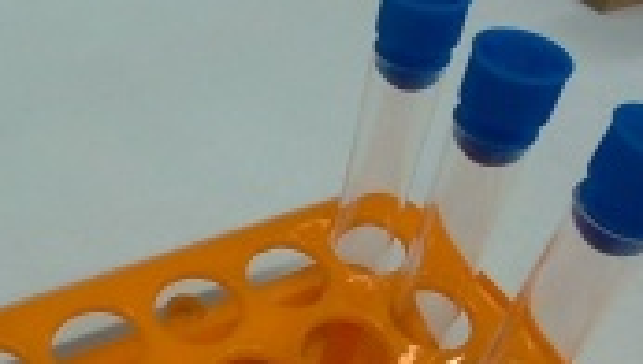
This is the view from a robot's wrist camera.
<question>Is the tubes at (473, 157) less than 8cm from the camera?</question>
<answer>No.</answer>
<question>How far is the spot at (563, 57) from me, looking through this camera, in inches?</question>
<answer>Roughly 5.4in.</answer>
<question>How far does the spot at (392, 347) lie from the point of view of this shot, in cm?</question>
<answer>Roughly 17.1cm.</answer>
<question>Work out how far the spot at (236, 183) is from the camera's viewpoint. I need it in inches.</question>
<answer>Roughly 10.6in.</answer>
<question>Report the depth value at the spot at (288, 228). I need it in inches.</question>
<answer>Roughly 7.5in.</answer>
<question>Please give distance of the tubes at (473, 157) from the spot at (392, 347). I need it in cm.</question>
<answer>Roughly 4.9cm.</answer>
